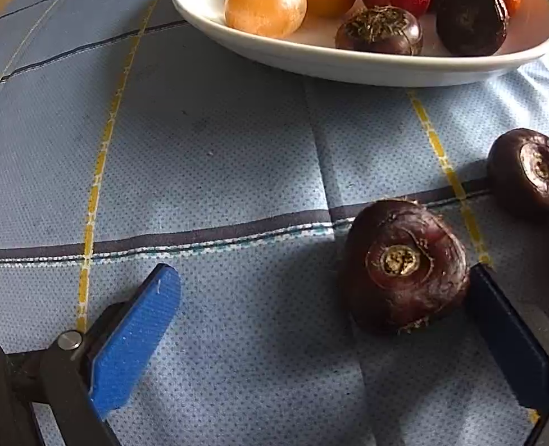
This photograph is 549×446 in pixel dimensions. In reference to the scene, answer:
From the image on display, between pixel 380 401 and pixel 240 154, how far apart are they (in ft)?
0.364

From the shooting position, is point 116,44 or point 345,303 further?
point 116,44

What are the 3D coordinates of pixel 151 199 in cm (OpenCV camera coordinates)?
(-5.3, -0.9, 14.2)

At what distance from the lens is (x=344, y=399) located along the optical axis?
9.8 cm

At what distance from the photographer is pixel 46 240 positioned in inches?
5.47

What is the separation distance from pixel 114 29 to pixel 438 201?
0.842 ft

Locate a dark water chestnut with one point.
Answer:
[403, 265]

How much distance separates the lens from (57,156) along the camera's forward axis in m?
0.163

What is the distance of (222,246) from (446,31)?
0.492ft

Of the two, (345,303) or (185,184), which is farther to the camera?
(185,184)

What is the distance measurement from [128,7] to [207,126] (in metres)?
0.185

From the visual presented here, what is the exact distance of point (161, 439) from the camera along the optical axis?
0.097 meters

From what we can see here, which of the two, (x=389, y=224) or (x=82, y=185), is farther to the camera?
(x=82, y=185)

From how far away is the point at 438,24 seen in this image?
144 mm

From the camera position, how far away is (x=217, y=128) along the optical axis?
15.6cm

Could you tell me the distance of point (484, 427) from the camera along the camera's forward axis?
0.084m

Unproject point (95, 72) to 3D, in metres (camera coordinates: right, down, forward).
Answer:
(-0.124, -0.094, 0.194)

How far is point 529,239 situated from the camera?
11.1 cm
